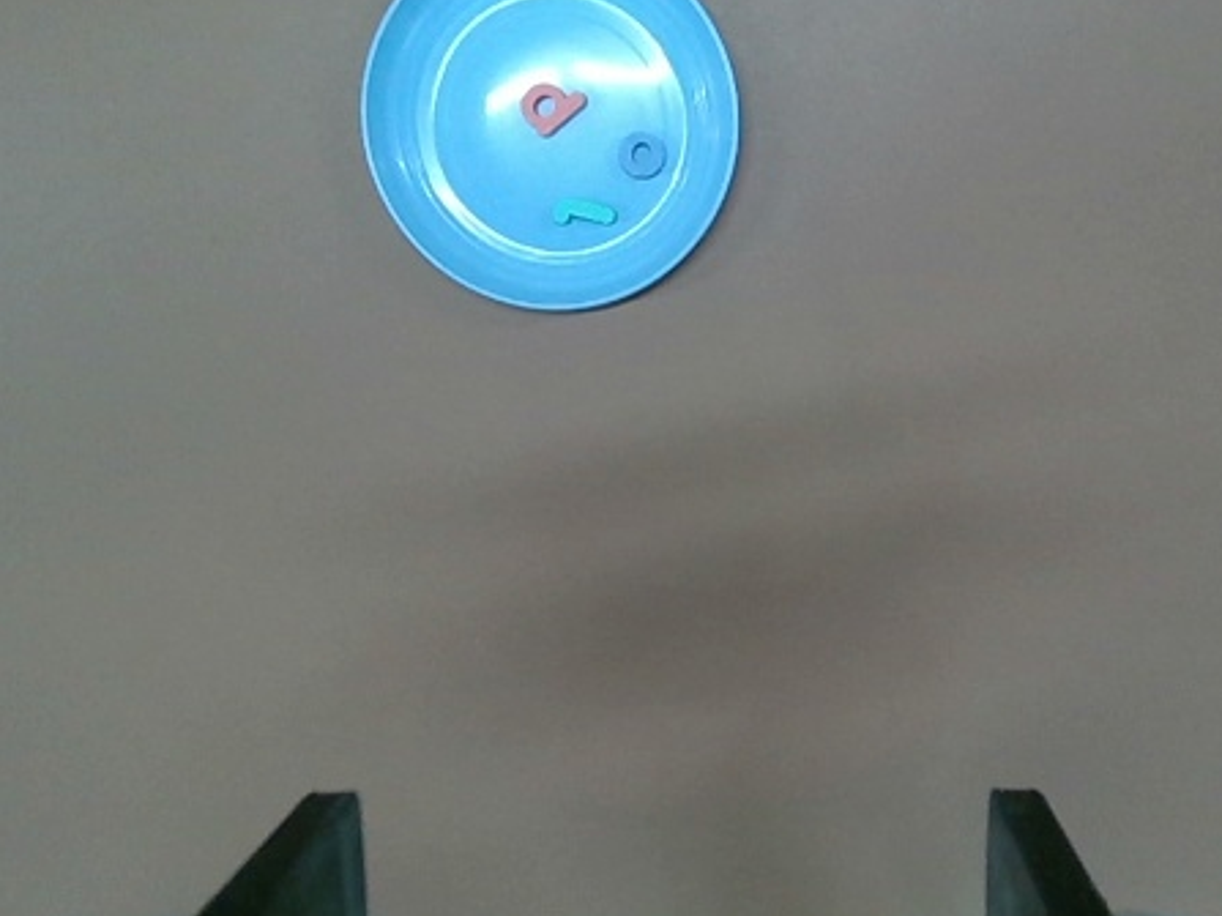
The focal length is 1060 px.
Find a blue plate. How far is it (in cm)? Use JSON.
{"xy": [548, 86], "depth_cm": 56.9}
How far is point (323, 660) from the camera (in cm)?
63.7
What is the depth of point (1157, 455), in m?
0.63
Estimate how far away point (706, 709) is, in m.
0.65
